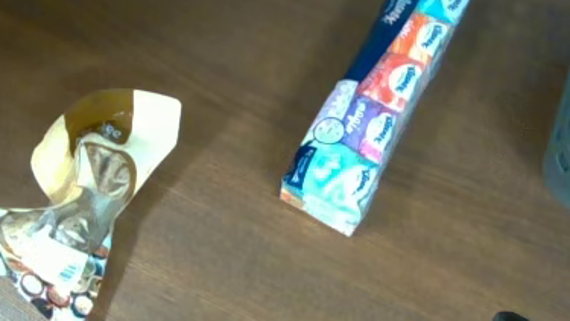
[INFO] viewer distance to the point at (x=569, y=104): 46.2 centimetres
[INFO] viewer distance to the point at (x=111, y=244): 43.4 centimetres
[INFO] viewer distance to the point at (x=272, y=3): 54.9 centimetres
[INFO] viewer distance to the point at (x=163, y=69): 51.1 centimetres
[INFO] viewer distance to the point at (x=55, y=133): 39.2 centimetres
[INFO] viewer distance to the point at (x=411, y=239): 45.2 centimetres
